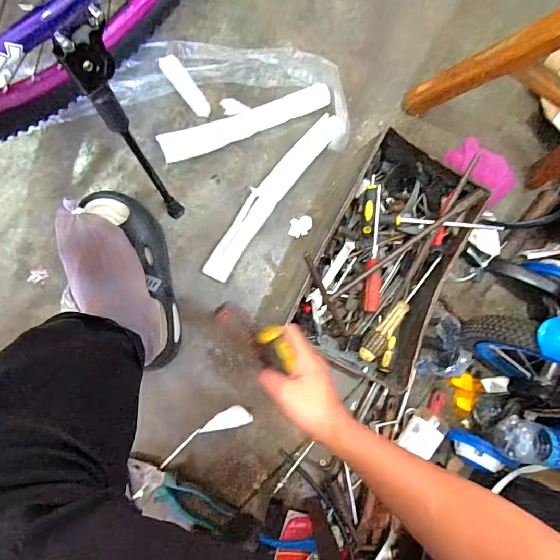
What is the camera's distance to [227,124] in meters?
0.671

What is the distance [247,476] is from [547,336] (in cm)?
49.5

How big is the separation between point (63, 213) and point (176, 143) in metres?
0.201

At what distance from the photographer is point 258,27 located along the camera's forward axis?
694 mm

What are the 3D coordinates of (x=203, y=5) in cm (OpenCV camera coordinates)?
(-12.8, -45.8, 67.5)

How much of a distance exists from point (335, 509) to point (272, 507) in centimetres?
10.4

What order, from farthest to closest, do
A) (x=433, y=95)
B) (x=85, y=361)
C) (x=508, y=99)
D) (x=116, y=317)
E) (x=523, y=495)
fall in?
1. (x=508, y=99)
2. (x=433, y=95)
3. (x=523, y=495)
4. (x=116, y=317)
5. (x=85, y=361)

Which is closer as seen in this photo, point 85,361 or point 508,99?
point 85,361

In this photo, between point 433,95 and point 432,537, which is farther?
point 433,95

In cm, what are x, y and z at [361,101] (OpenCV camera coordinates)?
(14.6, -31.8, 72.3)

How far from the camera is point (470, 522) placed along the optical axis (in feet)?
1.121

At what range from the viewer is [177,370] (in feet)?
2.195

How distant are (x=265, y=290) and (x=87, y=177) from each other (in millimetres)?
336

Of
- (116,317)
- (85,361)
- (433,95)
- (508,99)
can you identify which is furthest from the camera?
(508,99)

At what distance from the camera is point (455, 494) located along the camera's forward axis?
357 millimetres

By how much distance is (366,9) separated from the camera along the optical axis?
72.9 centimetres

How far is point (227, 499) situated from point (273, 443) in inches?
4.51

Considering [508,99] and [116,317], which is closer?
[116,317]

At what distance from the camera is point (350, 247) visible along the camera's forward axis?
676 mm

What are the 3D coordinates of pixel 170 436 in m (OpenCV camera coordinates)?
(-0.175, 0.251, 0.649)

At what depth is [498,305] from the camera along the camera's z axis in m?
0.769

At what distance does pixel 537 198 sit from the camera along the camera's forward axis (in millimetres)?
790

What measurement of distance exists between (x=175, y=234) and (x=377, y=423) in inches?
18.52
